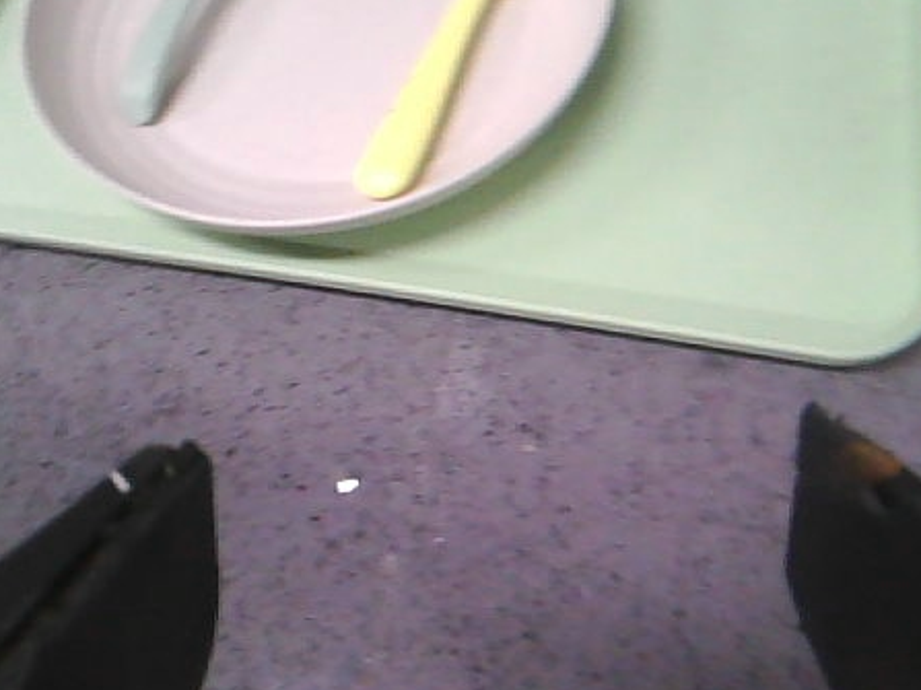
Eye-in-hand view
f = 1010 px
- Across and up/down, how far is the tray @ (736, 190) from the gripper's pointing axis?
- 8.3cm right, then 3.5cm down.
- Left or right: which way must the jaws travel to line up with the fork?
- Left.
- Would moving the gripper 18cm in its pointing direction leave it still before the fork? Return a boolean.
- True
